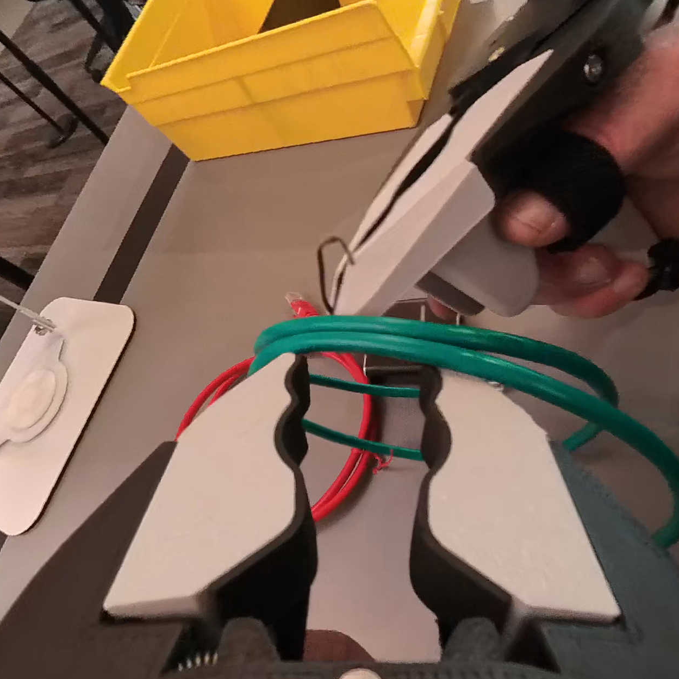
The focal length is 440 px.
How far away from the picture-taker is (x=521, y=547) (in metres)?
0.064

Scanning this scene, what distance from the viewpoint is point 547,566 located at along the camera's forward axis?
6.1 centimetres

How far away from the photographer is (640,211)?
0.178 m

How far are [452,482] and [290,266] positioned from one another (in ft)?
1.050

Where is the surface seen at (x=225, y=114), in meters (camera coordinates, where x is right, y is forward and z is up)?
(-0.101, 0.438, 0.199)

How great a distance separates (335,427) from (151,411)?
0.579ft

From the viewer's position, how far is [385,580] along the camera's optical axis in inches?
8.96

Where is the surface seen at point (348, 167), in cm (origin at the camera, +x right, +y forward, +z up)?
(1.0, 40.6, 14.4)

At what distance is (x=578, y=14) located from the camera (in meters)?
0.135

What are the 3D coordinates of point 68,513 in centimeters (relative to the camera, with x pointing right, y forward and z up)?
(-22.4, 36.1, -14.8)

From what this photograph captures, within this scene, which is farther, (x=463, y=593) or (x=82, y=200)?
(x=82, y=200)

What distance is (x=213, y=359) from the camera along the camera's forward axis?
37.0 cm

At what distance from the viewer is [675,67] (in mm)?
131

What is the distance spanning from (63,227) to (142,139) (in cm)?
14.8

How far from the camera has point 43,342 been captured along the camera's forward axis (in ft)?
1.583

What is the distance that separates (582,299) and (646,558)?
0.142 m

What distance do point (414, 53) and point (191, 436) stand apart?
349 mm

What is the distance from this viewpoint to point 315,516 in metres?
0.247

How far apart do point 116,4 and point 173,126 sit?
2.254 m
